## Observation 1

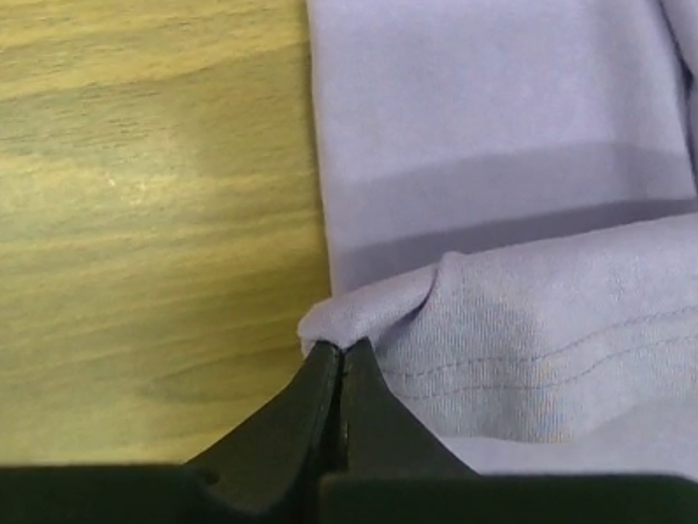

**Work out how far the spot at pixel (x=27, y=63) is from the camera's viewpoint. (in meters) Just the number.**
0.166

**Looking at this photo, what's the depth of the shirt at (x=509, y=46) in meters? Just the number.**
0.174

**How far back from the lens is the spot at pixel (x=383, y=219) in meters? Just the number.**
0.177

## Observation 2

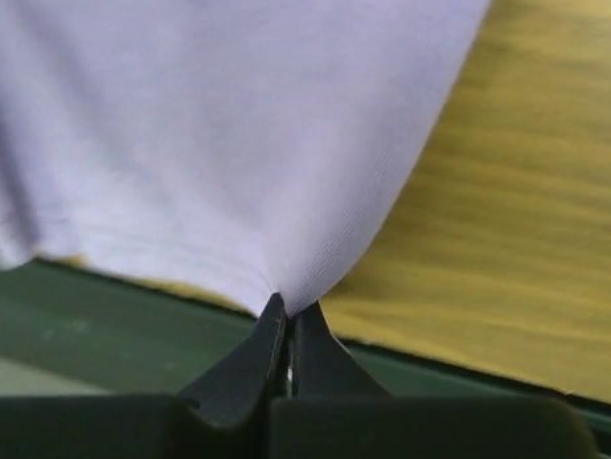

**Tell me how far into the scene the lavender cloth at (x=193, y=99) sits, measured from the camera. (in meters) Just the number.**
0.128

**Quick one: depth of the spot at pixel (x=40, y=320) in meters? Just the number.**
0.263

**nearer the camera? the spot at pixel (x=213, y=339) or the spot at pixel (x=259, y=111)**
spot at pixel (x=259, y=111)

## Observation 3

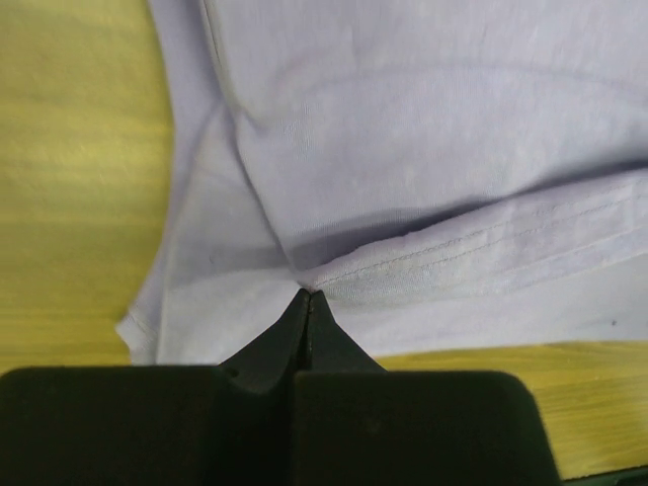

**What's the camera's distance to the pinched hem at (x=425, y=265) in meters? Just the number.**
0.169

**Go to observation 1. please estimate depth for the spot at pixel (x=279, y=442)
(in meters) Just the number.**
0.088

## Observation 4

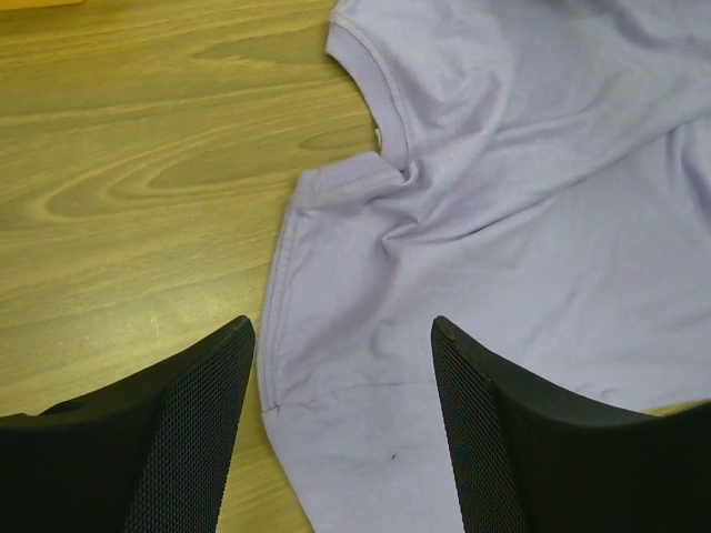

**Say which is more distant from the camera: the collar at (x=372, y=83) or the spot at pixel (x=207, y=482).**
collar at (x=372, y=83)

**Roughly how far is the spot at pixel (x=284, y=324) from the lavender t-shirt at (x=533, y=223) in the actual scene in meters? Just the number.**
0.192

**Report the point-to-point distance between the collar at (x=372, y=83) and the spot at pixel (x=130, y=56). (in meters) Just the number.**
0.155

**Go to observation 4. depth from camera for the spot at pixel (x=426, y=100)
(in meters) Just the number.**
0.308

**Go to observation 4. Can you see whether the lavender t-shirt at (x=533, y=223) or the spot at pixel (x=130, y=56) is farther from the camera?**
lavender t-shirt at (x=533, y=223)

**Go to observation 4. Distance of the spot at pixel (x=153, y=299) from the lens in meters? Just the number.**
0.254

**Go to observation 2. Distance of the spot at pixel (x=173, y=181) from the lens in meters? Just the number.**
0.153

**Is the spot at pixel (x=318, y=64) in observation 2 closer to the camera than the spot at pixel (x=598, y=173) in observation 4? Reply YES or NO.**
YES

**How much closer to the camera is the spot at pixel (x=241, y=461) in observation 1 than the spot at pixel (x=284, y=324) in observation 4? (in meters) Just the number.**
0.187

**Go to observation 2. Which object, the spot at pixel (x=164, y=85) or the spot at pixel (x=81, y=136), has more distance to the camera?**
spot at pixel (x=81, y=136)

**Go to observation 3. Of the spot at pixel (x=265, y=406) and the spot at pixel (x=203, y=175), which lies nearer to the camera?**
spot at pixel (x=265, y=406)

